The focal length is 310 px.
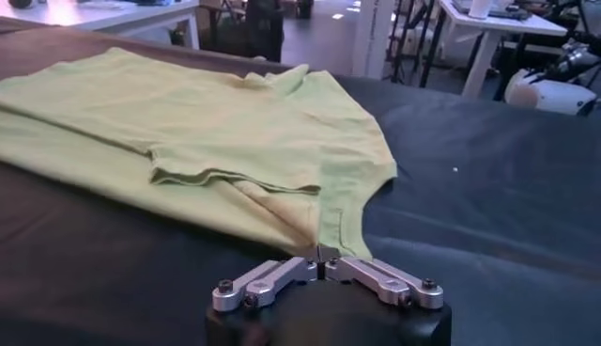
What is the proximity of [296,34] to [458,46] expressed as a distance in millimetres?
1965

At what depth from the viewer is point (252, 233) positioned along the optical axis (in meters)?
0.253

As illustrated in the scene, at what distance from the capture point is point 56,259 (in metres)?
0.238

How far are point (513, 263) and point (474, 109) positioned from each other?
12.55 inches

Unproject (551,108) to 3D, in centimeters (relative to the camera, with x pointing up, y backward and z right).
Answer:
(50.6, -221.7, 180.3)

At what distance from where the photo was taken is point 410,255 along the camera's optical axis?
259 millimetres

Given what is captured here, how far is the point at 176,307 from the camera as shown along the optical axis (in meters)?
0.214

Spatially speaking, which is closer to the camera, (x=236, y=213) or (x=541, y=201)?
(x=236, y=213)

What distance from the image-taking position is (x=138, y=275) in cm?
23.1

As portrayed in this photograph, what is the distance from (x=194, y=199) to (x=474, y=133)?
0.384m

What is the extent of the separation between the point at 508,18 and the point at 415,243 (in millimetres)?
1262

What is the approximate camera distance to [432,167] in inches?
14.38

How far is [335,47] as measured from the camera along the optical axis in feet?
11.963

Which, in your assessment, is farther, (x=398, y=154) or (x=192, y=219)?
(x=398, y=154)

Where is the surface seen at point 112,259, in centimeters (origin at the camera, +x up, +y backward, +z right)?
(-6.3, -24.2, -15.0)

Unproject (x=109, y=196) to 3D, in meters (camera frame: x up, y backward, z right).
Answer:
(-0.016, -0.291, -0.182)

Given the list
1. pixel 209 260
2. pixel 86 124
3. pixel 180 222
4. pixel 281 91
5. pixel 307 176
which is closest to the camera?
pixel 209 260

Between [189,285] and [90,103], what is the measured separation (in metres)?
0.356

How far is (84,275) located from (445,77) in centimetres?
324.3

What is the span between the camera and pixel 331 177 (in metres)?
0.332

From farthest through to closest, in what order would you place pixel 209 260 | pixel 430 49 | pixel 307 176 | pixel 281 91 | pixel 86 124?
pixel 430 49 > pixel 281 91 > pixel 86 124 > pixel 307 176 > pixel 209 260

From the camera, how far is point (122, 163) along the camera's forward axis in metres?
0.329
